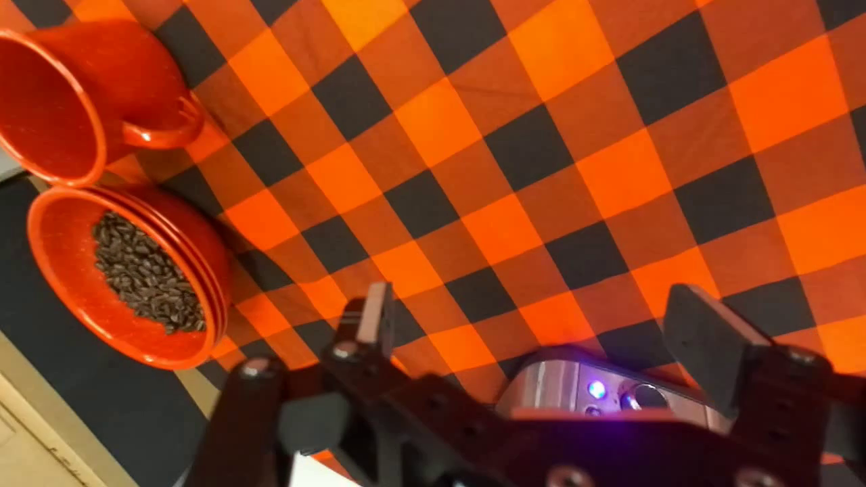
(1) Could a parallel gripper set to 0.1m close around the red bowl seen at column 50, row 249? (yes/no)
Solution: no
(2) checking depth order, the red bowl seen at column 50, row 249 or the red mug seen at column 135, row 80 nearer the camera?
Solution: red mug
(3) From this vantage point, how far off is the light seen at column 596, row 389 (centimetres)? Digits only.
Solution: 31.6
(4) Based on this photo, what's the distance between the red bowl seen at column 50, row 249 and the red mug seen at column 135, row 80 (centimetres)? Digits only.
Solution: 18.3
